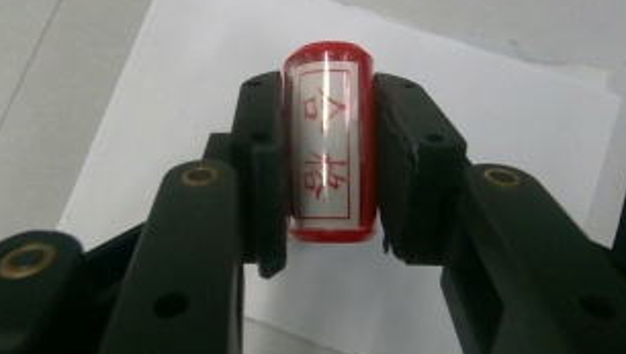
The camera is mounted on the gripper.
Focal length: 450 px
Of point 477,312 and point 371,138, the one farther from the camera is point 371,138.
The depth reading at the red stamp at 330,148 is 10.1 cm.
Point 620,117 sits 14.9 cm from the camera.
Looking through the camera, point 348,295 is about 13.8 cm away.
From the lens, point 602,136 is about 14.7 cm away.
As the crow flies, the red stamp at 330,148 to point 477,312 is 4.5 cm.
